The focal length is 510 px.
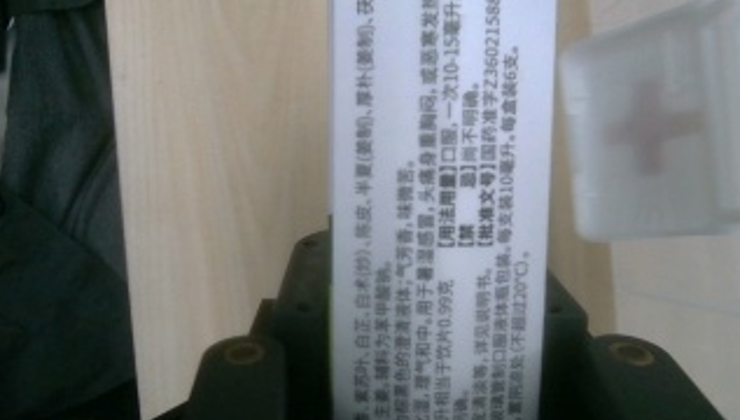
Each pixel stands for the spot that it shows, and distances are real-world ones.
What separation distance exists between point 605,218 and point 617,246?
0.071 metres

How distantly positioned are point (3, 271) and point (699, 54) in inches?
13.76

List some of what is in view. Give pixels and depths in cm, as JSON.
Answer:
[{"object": "small printed box", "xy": [444, 236], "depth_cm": 6.8}]

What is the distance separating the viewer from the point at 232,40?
223mm

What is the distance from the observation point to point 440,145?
6.7 centimetres

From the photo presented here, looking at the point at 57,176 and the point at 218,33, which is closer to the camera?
the point at 218,33

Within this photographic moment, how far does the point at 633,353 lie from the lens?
74 millimetres

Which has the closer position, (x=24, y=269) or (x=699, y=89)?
(x=699, y=89)

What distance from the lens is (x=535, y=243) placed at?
0.233 feet

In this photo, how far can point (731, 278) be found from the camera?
0.775 ft

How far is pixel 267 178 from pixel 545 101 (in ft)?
0.554

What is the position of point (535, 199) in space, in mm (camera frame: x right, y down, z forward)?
(23, -1, 70)

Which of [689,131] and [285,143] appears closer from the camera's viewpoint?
[689,131]

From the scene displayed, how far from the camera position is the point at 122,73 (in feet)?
0.722

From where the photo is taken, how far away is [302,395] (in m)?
0.078

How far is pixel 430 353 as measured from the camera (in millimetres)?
70

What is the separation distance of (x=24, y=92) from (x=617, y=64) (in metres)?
0.319

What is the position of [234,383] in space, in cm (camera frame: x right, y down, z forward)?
(-1.8, 2.3, 6.6)
